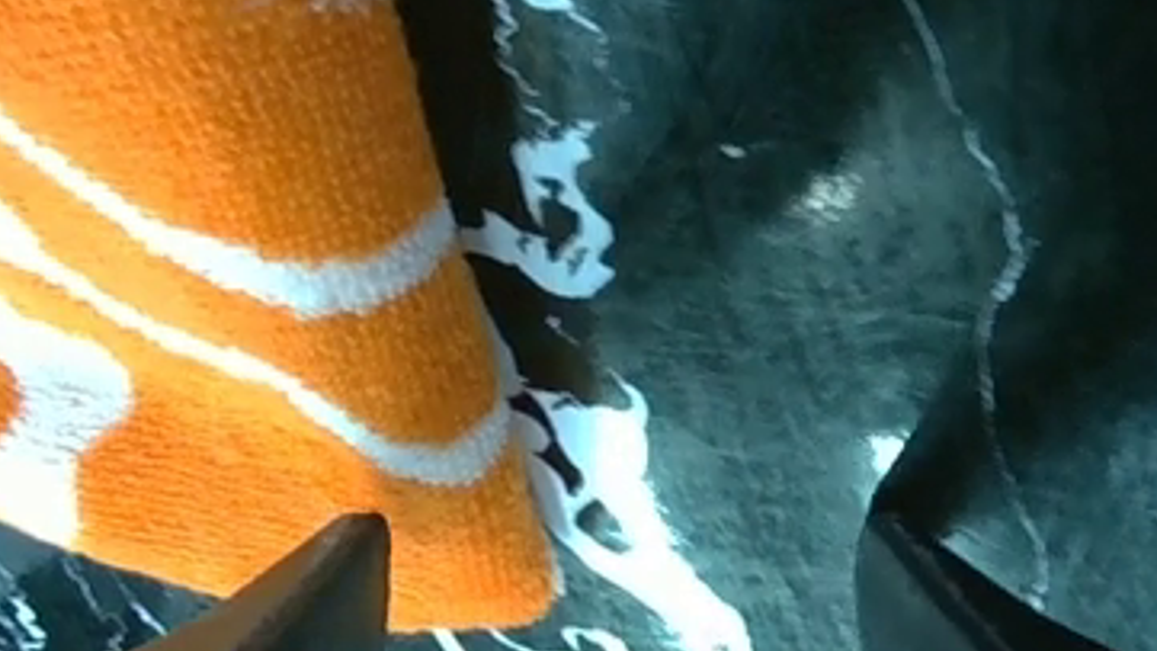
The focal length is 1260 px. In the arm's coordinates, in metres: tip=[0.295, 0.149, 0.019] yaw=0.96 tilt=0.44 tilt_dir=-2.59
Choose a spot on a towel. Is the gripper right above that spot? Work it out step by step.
Towel: pixel (20, 190)
Going straight down, the gripper lands at: (659, 474)
Error right in the picture ~ -0.057 m
Error up in the picture ~ 0.046 m
Picture right, in the arm's axes = (cos(yaw), sin(yaw)) = (cos(0.96), sin(0.96)) = (0.574, 0.819)
Picture up, in the arm's axes = (-sin(yaw), cos(yaw)) = (-0.819, 0.574)
Move = error right * picture right + error up * picture up = -0.057 * (0.574, 0.819) + 0.046 * (-0.819, 0.574) = (-0.070, -0.020) m
Goal = tip + move = (0.295, 0.149) + (-0.070, -0.020) = (0.225, 0.129) m
Length of the move = sqrt((-0.070)**2 + (-0.020)**2) = 0.073 m
Lined up (within 0.02 m)? 0.073 >= 0.02, so no
